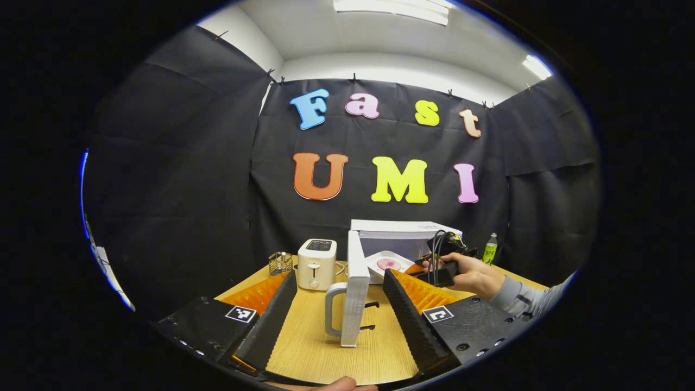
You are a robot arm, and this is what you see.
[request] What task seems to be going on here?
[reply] The gripper seems to be opening or closing the door of a microwave.
[request] Would you say the spot at (214, 255) sits under 1.1 m away from the camera? Reply YES or NO.
[reply] YES
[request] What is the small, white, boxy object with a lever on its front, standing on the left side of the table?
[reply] It is a white toaster.
[request] which is deeper the spot at (222, 106) or the white microwave at (399, 231)
[reply] The spot at (222, 106)
[request] Along the viewing direction, how far away is the white toaster at (316, 263)?
[reply] 0.476 m
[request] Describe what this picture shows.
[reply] A fisheye view shows a two-jawed gripper over a wooden table holding kitchen appliances and a bottle, with colourful letters on a black backdrop and a person's hand at the right.
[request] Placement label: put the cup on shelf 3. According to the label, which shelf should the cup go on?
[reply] The cup should go on shelf 3.
[request] What distance is the spot at (440, 86) from the camera at?
[reply] 0.968 m
